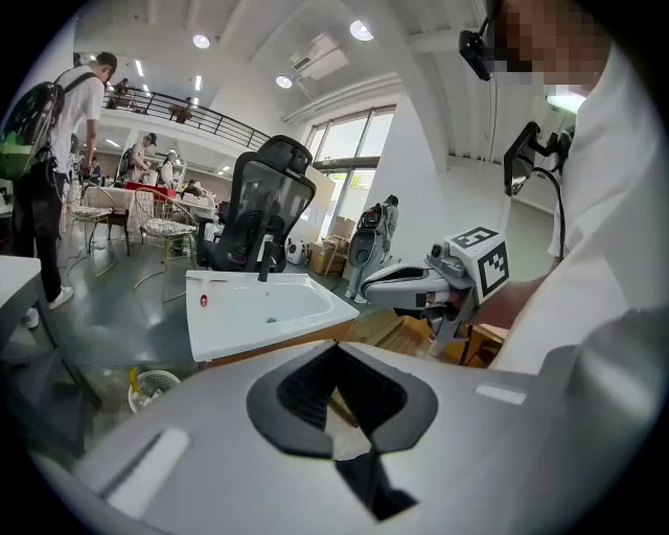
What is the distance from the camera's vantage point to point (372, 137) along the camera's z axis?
3288 millimetres

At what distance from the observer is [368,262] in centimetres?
180.9

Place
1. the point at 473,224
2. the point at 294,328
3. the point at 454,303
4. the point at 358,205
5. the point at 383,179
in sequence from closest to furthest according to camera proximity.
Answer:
the point at 454,303, the point at 294,328, the point at 473,224, the point at 383,179, the point at 358,205

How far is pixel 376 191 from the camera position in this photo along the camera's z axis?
284.1cm

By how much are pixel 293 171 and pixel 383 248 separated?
136.6 cm

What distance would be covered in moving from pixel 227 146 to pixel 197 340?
631.8 centimetres

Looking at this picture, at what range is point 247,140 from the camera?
13.846 feet

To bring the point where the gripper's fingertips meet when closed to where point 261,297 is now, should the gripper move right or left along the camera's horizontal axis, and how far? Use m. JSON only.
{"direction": "left", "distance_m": 0.282}

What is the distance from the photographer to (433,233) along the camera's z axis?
218.2cm

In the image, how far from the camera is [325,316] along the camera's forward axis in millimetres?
577

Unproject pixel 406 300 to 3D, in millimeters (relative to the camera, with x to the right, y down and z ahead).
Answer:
(84, 41, 173)

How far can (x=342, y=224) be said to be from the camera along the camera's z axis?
2.970 m

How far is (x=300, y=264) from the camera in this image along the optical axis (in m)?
2.862

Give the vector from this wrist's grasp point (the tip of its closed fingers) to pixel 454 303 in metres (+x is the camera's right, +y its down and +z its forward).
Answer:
(0.145, -0.005, 0.059)

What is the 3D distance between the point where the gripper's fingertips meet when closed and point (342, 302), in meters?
0.642

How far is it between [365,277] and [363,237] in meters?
0.513

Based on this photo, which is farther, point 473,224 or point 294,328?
point 473,224

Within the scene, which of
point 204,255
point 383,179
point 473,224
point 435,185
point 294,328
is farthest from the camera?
point 383,179

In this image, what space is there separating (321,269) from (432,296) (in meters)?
2.581

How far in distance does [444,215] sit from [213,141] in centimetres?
654.7

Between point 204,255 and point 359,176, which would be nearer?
point 204,255

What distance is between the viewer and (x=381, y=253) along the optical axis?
1.823 m

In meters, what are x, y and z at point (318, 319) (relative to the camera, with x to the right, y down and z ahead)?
(-0.055, 0.189, 0.539)

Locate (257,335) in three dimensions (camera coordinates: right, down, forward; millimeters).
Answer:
(-196, 181, 364)

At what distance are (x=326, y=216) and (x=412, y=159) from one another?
2.329 meters

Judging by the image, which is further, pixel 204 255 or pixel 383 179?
pixel 383 179

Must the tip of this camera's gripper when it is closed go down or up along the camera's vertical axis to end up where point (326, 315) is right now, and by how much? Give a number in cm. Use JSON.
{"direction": "down", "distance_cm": 13.6}
